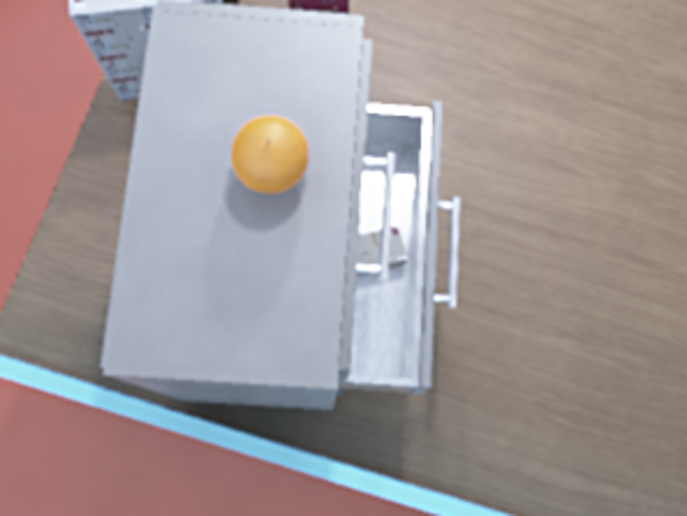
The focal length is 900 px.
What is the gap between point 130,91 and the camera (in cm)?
141.1

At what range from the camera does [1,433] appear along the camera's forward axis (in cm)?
193.3

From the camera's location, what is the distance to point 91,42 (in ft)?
4.042

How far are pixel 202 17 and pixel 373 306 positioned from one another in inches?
17.94

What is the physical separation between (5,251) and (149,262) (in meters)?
1.248

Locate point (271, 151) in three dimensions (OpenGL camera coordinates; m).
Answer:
(-0.067, 0.101, -0.840)

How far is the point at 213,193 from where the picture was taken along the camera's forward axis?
90.3 centimetres

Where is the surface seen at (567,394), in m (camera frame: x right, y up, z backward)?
(0.339, -0.203, -1.365)

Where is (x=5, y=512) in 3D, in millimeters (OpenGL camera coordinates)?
(-679, -507, -1904)

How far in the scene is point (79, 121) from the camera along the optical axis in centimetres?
207.1

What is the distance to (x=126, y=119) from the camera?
1.438m

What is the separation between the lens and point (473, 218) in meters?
1.417

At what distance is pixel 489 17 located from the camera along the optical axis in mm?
1487

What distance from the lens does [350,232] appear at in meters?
0.913
